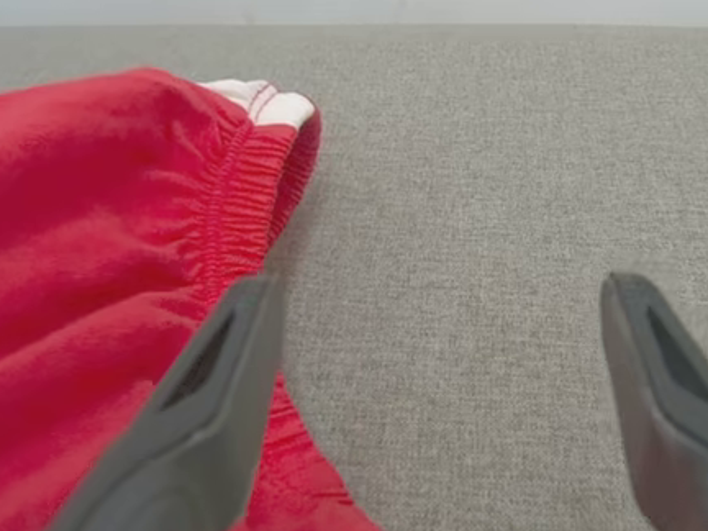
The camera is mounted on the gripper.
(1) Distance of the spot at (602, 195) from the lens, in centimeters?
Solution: 24.3 cm
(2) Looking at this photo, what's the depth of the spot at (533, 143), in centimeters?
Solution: 26.8 cm
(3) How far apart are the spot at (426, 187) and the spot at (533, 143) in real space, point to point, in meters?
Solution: 0.045 m
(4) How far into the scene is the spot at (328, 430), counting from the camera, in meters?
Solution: 0.190 m
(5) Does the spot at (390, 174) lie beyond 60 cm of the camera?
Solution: No
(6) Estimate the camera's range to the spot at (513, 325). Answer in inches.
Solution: 8.1 in
